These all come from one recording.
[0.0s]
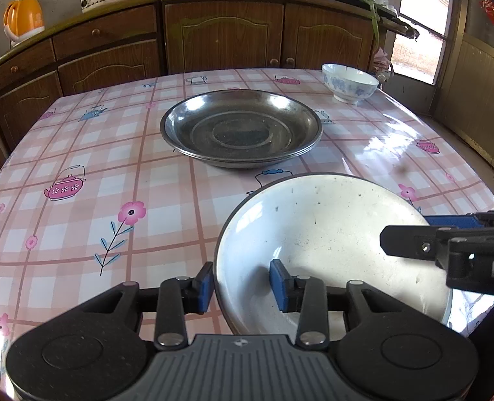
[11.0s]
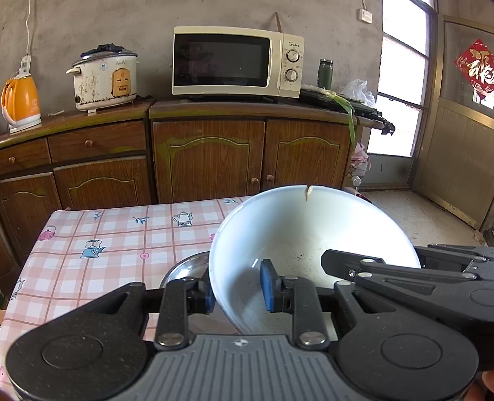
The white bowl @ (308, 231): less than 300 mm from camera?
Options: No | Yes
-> Yes
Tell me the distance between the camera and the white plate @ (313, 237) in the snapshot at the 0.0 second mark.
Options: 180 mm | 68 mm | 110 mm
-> 180 mm
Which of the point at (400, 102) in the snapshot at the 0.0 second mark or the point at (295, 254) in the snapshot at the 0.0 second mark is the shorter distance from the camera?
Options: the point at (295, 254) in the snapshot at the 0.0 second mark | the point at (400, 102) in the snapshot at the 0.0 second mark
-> the point at (295, 254) in the snapshot at the 0.0 second mark
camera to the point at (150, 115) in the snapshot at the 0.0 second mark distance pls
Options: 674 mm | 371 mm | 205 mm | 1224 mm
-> 371 mm
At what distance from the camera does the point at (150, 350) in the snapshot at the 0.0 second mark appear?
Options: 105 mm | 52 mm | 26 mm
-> 52 mm
